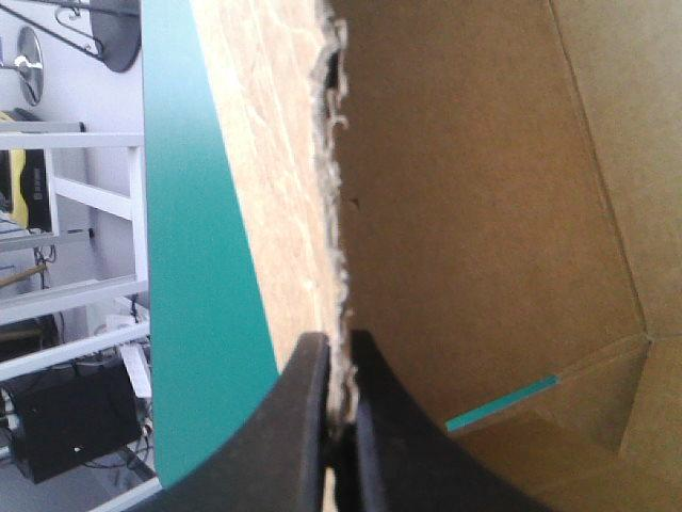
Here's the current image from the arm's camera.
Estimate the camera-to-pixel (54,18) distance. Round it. Roughly 2.40m.
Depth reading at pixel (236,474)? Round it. Roughly 0.07m.
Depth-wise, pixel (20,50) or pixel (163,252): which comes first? Pixel (163,252).
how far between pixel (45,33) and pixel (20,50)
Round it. Roughly 0.34m.
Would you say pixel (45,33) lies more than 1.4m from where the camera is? Yes.
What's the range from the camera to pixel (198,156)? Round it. Roughly 0.48m.
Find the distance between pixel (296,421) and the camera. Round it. Roughly 0.08m.
